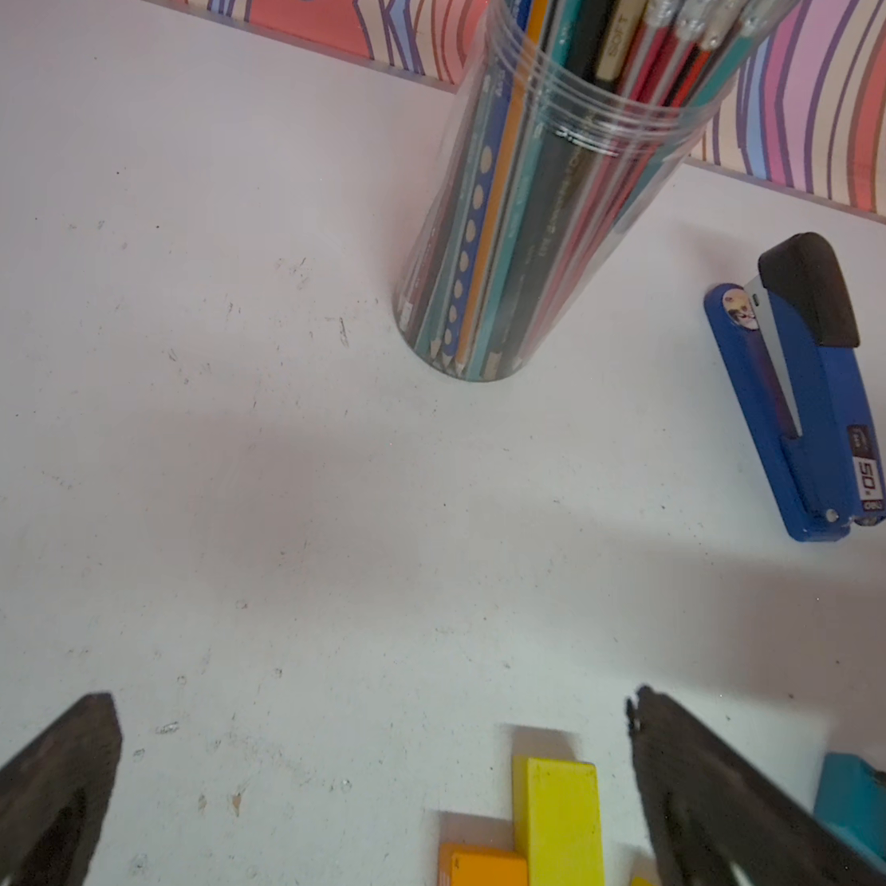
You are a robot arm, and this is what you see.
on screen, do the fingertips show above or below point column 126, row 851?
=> above
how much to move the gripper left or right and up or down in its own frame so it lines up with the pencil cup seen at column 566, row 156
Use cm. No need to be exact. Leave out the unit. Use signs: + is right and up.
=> (6, 8)
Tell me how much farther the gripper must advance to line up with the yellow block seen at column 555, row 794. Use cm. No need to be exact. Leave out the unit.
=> 6
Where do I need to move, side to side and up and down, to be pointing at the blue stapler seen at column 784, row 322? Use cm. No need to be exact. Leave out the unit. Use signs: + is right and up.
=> (22, 0)
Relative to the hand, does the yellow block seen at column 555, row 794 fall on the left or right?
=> right
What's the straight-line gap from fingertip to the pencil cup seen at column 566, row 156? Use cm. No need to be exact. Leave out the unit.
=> 16
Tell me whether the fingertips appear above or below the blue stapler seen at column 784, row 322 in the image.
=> below
